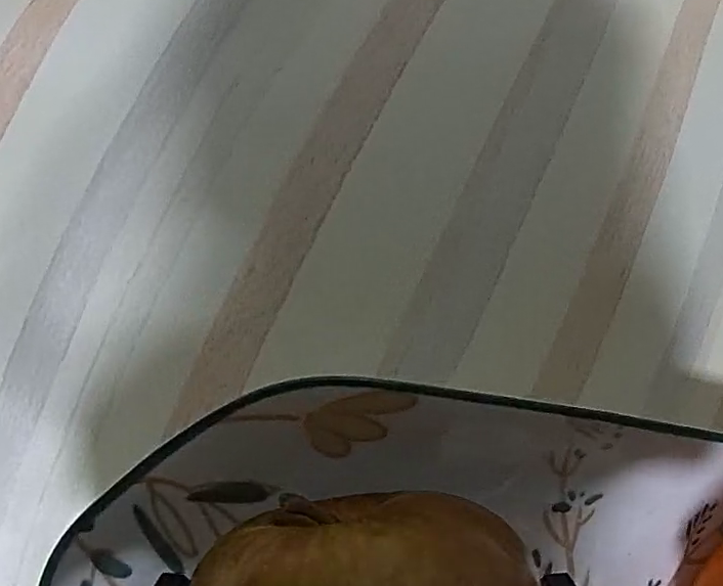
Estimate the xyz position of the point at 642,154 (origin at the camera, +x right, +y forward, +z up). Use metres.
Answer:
(0.080, 0.168, 0.043)

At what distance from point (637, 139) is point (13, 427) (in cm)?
18.1

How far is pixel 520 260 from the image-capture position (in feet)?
0.52

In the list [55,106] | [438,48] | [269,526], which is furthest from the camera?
[438,48]

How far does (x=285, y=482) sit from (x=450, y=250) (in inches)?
2.68

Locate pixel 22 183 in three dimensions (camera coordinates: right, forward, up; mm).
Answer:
(-79, 132, 29)

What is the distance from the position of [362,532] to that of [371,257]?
75mm

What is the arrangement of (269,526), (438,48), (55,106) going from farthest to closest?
(438,48) > (55,106) > (269,526)

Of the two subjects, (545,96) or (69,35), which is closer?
(69,35)

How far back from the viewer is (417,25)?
155 mm

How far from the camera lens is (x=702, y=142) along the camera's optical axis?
17.3 cm

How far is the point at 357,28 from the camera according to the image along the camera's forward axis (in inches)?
5.97

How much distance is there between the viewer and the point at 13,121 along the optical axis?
133mm

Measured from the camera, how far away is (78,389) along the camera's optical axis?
13.2 cm

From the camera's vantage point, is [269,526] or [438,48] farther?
[438,48]

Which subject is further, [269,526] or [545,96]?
[545,96]

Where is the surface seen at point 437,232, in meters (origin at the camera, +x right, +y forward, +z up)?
(0.018, 0.153, 0.015)

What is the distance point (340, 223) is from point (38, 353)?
7.6 cm

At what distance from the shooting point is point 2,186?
131 millimetres

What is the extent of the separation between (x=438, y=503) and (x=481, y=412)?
0.03 metres

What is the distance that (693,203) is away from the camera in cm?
17.1

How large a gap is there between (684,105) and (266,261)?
5.33 inches

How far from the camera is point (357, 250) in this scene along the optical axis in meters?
0.15
